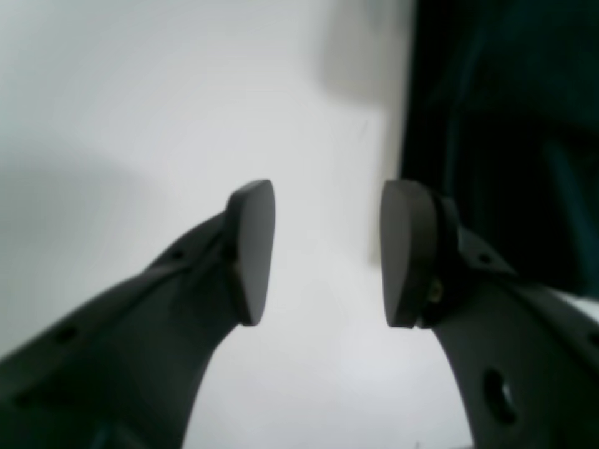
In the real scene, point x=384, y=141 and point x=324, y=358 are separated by 5 inches, point to point.
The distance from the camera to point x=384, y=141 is 7 inches.
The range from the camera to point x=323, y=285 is 8 inches.
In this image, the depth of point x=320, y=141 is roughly 7 inches.
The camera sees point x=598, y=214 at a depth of 8 inches.
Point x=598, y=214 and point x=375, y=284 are 7 inches apart.
